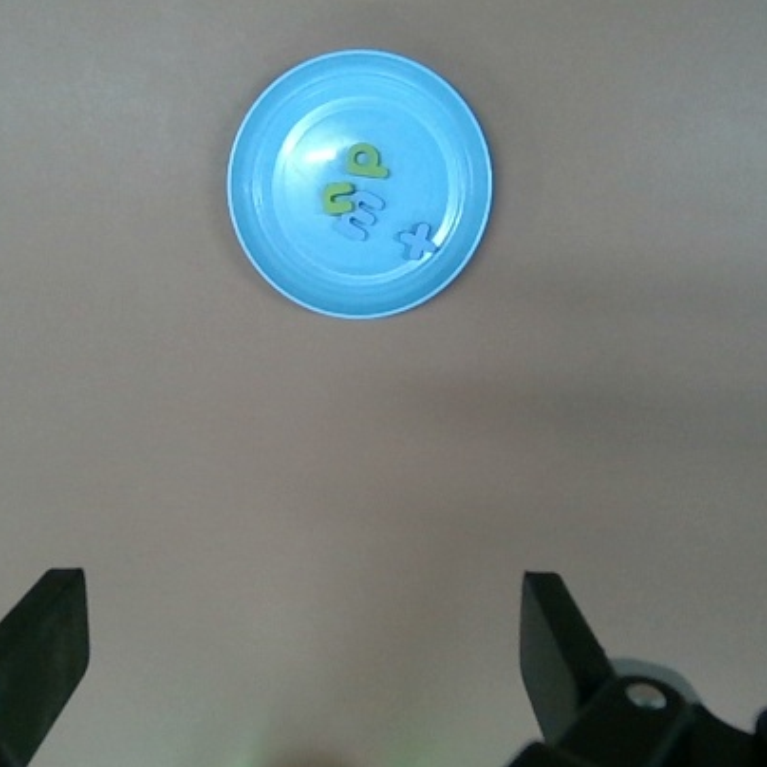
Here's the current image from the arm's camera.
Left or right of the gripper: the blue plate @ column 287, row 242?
Left
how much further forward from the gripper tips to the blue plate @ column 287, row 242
About 427 millimeters
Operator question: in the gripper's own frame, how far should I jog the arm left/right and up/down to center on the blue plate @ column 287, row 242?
39 millimeters left and 98 millimeters up
